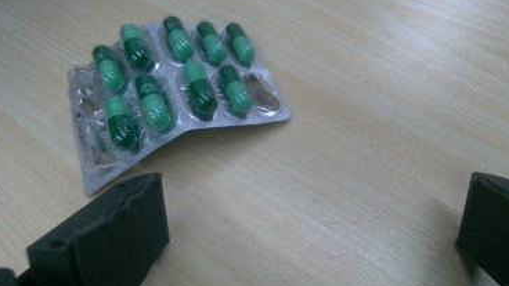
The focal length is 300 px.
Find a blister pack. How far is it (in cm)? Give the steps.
Position in the image: (180, 80)
Endpoints: (73, 123), (255, 53)
Span in pixels = sqrt((255 - 73)**2 + (123 - 53)**2) = 195 px
True span ~ 7.3 cm
Distance = focal length * true span / span in pixels = 300 * 7.3 / 195 = 11.2 cm
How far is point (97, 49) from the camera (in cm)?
10.9
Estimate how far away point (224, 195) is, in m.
0.103
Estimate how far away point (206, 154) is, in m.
0.110
